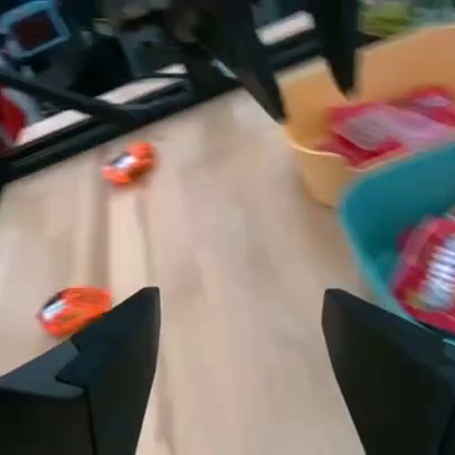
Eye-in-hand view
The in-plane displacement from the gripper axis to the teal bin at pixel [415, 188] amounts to 15 cm to the right and 2 cm down.
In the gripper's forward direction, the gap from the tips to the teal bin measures 20 cm.
